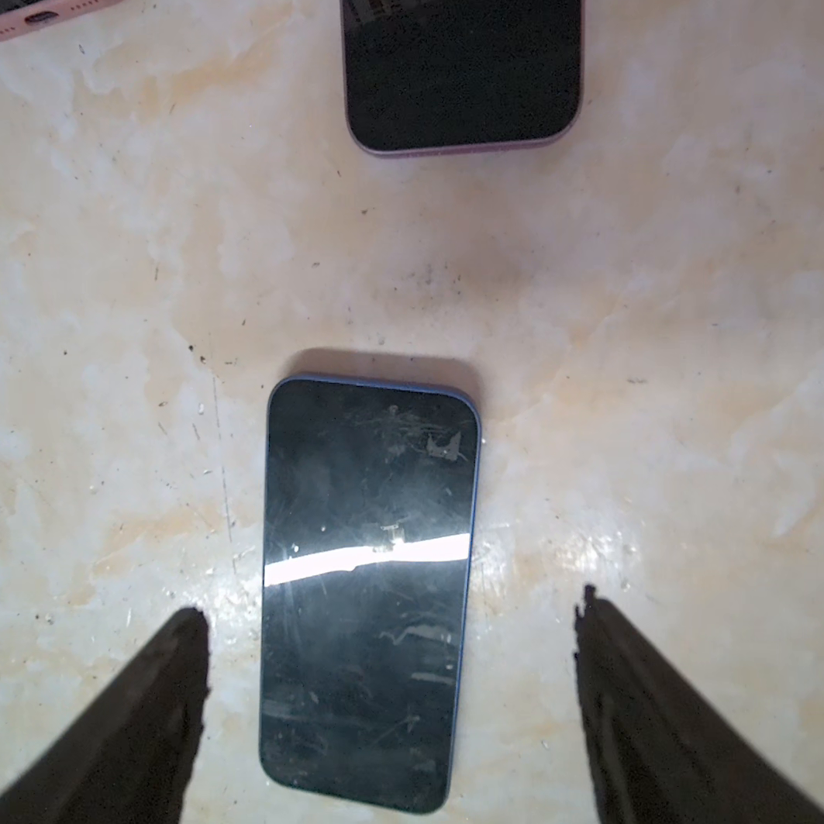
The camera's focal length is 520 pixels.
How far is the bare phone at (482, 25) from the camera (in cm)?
15.3
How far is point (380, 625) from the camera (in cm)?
17.6
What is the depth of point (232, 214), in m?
0.177
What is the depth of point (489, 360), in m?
0.170
